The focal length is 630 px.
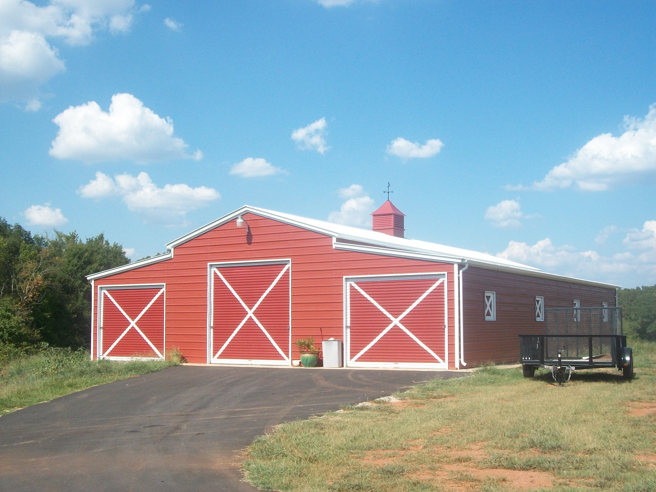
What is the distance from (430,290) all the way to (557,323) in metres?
3.55

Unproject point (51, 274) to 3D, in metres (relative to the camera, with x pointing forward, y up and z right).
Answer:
(39.81, -1.82, -17.61)

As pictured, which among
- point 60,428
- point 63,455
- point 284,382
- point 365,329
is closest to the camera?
point 63,455

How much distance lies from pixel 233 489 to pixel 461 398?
19.1 ft

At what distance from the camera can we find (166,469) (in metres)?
7.18

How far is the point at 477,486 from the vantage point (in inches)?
234

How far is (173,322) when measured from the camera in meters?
21.1

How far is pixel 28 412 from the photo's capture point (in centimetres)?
1211

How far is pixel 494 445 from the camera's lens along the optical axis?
24.5 feet

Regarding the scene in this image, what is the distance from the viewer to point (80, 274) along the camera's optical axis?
46.7 metres

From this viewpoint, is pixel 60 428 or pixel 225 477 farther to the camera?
pixel 60 428

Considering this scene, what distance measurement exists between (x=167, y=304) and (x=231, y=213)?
3910 mm

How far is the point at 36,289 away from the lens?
37.1 meters

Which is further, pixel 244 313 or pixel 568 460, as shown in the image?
pixel 244 313

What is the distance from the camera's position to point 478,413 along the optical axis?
30.7 ft

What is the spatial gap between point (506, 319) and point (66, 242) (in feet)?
153

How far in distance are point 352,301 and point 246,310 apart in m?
3.76

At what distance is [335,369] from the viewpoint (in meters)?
17.2

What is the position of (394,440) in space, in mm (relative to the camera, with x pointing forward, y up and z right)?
(7852, -2448, 837)

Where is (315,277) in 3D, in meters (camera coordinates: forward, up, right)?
(18.72, -0.94, -0.38)

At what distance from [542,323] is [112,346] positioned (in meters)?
15.4

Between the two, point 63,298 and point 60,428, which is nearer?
point 60,428

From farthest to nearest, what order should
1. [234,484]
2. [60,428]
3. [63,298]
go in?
[63,298] → [60,428] → [234,484]
